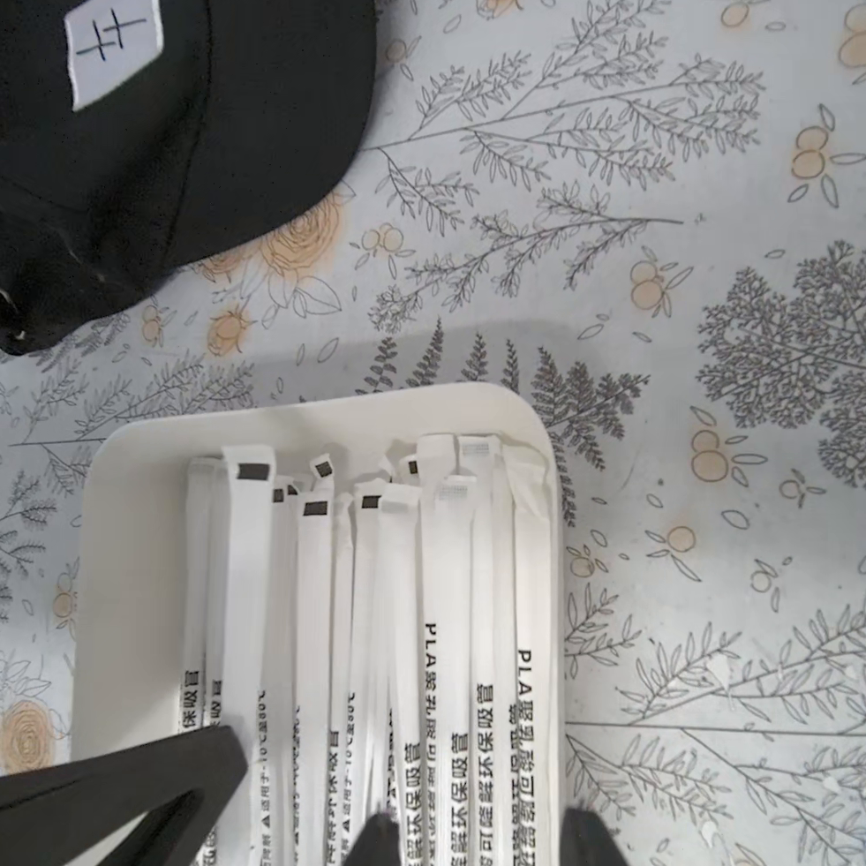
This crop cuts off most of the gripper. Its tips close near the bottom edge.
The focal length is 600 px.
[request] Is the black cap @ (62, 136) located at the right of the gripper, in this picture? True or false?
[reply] False
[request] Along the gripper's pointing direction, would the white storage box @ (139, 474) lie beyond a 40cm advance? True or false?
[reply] False
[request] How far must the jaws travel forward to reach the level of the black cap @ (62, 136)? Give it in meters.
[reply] 0.207m
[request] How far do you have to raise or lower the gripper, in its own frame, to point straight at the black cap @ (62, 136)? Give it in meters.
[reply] Up: 0.105m
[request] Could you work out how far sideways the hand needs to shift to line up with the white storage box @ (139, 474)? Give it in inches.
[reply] Left: 5.5in
